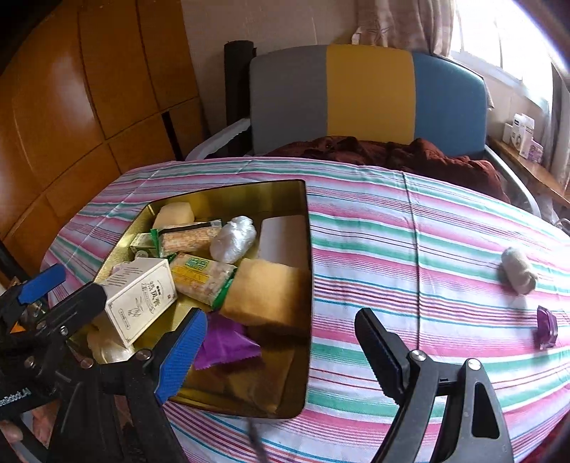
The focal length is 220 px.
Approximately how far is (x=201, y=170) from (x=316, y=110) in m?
0.610

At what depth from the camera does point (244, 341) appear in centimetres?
16.4

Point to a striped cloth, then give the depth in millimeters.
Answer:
(410, 249), 251 millimeters

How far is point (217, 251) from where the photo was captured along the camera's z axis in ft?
0.844

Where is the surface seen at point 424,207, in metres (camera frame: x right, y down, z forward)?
(0.243, -0.070, 0.308)

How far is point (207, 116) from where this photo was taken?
4.164ft

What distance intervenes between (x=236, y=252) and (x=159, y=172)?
51.9 centimetres

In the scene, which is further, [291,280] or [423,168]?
[423,168]

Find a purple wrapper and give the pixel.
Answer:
(547, 326)

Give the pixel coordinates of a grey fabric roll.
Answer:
[518, 271]

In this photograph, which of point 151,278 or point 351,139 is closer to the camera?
point 151,278

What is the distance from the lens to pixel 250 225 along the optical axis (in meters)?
0.277

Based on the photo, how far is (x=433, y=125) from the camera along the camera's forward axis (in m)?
0.630

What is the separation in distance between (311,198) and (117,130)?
101.7 cm

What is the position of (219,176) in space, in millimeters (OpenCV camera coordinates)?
(-138, -165, 465)

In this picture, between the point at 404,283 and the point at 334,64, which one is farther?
the point at 334,64

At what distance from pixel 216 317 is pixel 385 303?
16.7 cm

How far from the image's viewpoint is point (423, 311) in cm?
18.9

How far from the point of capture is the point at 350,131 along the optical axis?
2.621 ft

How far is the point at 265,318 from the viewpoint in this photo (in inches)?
6.51
